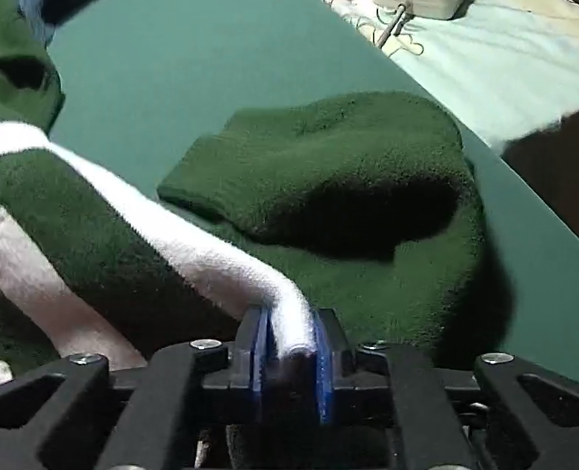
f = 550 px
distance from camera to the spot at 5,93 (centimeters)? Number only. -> 31.7
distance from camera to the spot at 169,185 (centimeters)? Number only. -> 25.2
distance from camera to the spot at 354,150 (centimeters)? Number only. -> 20.7
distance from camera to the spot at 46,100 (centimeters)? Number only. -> 30.8
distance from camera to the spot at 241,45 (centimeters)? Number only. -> 33.0
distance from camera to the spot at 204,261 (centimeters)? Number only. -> 14.7
